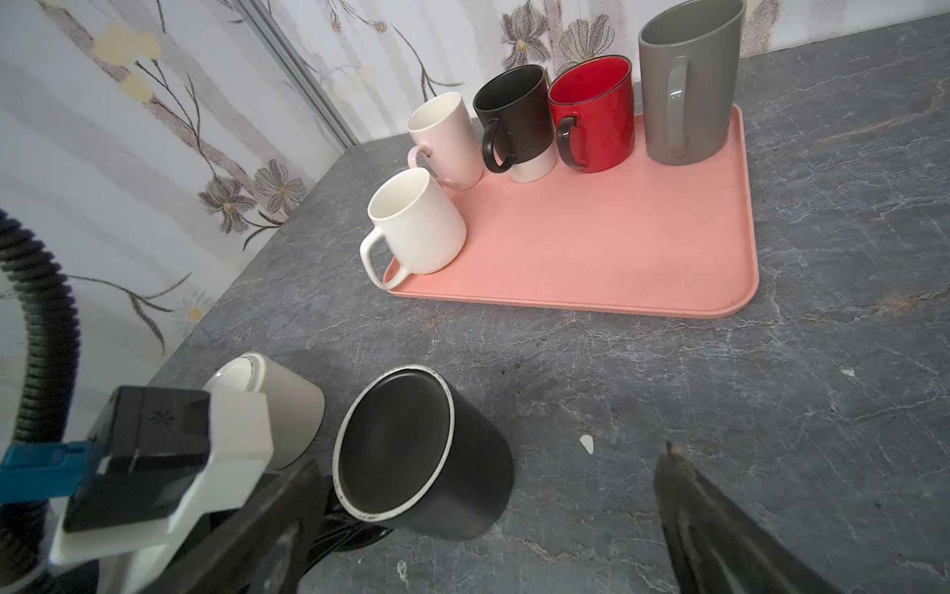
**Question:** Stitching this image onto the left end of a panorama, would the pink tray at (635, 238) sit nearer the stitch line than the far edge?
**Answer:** yes

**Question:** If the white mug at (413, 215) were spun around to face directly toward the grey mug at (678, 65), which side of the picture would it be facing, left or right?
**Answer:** right

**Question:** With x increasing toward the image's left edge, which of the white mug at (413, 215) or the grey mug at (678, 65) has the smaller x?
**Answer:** the grey mug

